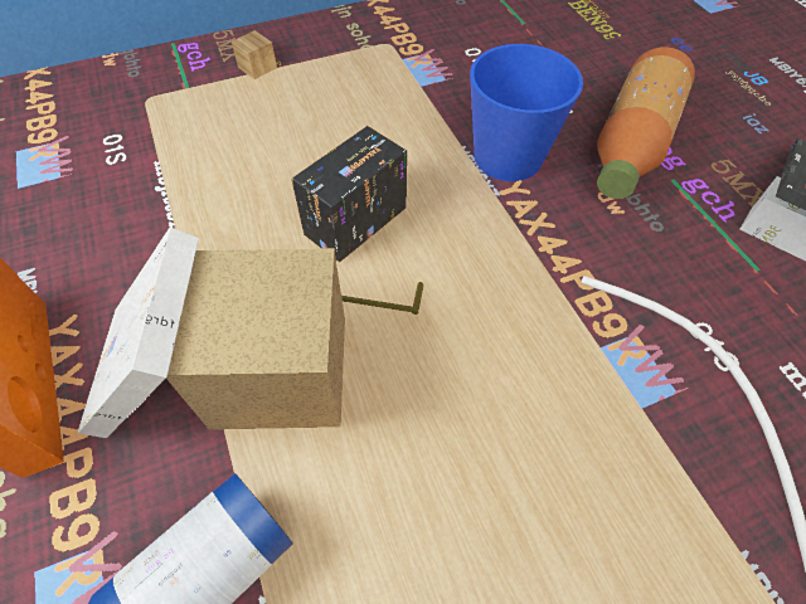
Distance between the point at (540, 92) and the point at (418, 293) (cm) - 21.8 cm
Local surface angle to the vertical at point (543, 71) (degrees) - 10°
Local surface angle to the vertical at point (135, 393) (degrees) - 0°
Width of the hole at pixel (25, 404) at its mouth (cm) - 3.6 cm
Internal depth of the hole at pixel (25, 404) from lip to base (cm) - 0.4 cm
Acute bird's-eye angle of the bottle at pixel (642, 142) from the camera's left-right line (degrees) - 63°
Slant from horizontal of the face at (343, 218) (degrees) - 90°
